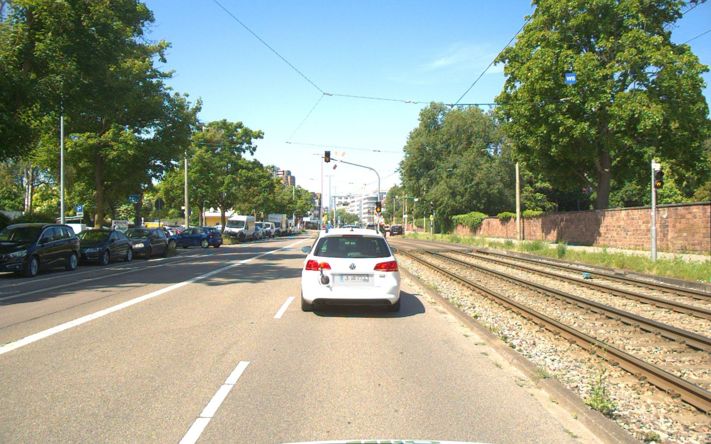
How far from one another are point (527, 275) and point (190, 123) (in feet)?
69.6

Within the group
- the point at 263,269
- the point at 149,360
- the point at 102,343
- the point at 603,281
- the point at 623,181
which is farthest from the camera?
the point at 623,181

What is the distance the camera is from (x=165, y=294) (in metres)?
12.9

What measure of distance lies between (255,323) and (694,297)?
980 centimetres

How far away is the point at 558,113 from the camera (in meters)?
31.9

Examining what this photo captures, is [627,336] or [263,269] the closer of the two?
[627,336]

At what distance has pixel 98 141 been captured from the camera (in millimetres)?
29027

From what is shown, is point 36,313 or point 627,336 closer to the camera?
point 627,336

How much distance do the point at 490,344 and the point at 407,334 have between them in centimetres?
124

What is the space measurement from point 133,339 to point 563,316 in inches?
282

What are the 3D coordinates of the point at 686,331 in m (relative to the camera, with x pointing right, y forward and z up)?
(4.50, 8.27, -1.49)

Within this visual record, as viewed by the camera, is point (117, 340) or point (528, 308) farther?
point (528, 308)

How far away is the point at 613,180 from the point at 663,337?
102 feet

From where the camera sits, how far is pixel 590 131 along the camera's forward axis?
31646 mm

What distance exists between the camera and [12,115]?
22495mm

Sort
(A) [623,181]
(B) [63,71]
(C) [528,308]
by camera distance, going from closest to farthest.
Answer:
(C) [528,308] < (B) [63,71] < (A) [623,181]

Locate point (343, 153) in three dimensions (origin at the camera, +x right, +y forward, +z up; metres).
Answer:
(-1.26, 41.98, 4.34)

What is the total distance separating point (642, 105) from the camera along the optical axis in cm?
3238

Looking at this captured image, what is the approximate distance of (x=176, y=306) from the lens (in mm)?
11165

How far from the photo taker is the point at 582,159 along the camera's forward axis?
123 ft

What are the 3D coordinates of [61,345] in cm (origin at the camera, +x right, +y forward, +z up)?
(-375, 747, -151)

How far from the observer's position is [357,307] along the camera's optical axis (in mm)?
9914

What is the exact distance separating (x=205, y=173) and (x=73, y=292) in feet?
130
